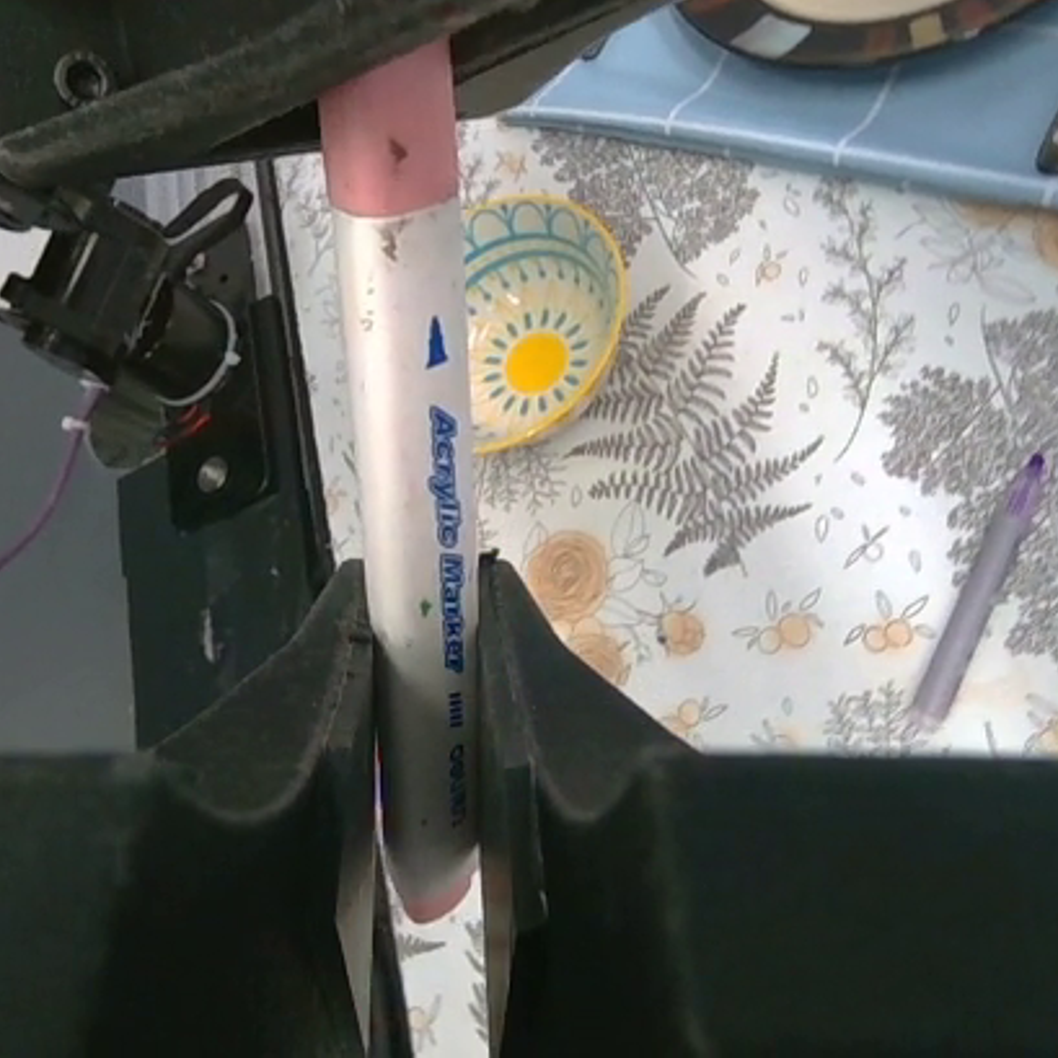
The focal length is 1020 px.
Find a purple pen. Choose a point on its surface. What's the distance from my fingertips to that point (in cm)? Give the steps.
Where the fingertips would meet: pixel (436, 579), depth ≈ 14.9 cm
Purple pen: pixel (942, 681), depth ≈ 34.9 cm
Ahead = object depth - fingertip depth = 34.9 - 14.9 = 20.0 cm
Right of the fingertips ≈ 17.3 cm
Down from the fingertips ≈ 6.1 cm
Total distance = √(ahead² + right² + down²) = √(20.0² + 17.3² + 6.1²) = 27.1 cm
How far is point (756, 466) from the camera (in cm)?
41.4
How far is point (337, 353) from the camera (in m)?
0.552
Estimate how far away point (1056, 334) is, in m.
0.373
